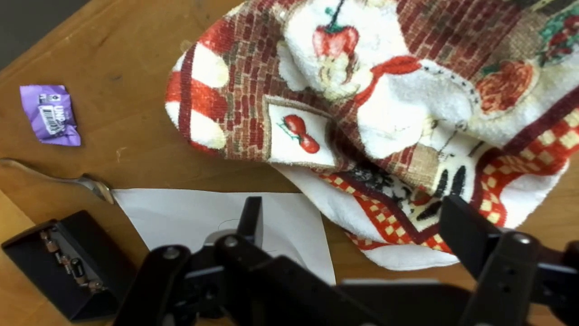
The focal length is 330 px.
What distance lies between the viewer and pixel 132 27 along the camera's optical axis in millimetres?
283

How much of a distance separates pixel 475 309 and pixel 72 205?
553mm

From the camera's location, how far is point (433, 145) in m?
0.221

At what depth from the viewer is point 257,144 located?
0.759 ft

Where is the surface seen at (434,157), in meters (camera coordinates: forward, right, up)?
(0.220, 0.095, 0.005)

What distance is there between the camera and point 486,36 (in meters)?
0.174

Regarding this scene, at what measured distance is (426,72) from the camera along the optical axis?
19.5cm

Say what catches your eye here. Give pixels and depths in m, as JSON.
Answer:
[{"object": "spoon", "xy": [85, 181], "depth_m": 0.423}, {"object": "purple wrapper", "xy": [51, 116], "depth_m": 0.356}, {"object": "crumpled towel", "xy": [316, 81], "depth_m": 0.205}]

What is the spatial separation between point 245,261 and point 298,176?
0.626 ft

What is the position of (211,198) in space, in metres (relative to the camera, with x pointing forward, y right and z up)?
(0.379, -0.091, -0.038)

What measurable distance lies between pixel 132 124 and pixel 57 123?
3.47 inches

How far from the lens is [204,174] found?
36.0 cm

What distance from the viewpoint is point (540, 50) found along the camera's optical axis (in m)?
0.159

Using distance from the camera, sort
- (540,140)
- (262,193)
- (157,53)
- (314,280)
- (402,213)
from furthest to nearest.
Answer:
(262,193), (157,53), (402,213), (540,140), (314,280)

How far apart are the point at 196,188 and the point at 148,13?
0.605 feet

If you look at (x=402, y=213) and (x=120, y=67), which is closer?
(x=402, y=213)

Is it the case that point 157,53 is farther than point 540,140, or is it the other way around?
point 157,53

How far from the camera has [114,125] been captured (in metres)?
0.360
